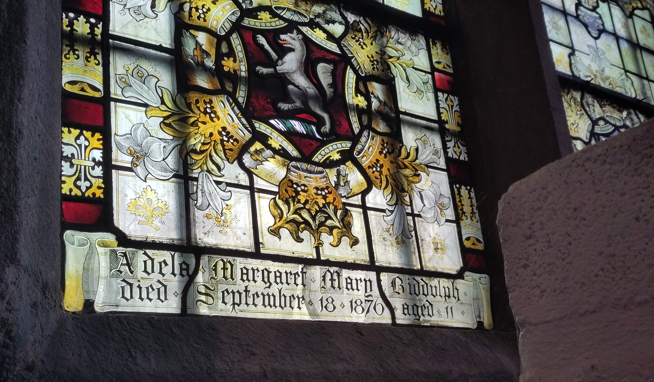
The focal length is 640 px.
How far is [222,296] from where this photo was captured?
2.27 metres

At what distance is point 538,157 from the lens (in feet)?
10.4

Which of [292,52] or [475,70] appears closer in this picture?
[292,52]

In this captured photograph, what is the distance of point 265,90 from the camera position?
2791 millimetres

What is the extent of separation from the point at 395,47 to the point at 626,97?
1675mm

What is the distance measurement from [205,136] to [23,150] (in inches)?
31.6

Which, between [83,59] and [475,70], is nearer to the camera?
[83,59]

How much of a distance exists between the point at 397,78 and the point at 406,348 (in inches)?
55.2

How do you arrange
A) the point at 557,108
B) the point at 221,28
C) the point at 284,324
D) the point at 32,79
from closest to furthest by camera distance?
the point at 32,79, the point at 284,324, the point at 221,28, the point at 557,108

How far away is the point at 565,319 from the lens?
789 millimetres

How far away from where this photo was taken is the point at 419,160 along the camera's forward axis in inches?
123

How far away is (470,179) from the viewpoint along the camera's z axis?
329cm

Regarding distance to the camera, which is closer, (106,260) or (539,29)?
(106,260)

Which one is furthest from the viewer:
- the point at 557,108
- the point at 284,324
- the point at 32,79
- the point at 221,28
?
the point at 557,108

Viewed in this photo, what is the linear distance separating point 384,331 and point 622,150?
6.17 feet

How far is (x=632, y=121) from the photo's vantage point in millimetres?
4055

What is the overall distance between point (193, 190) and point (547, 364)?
1772 millimetres

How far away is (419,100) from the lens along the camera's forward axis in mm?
3295

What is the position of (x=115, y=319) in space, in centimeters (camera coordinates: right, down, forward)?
(-65, 39, 197)

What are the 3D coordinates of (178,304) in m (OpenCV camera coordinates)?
(-0.50, 0.38, 2.17)

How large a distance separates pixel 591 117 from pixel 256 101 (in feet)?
7.11

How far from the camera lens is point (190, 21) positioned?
2703 millimetres

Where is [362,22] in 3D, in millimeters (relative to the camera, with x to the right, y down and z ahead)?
(179, -860, 3285)
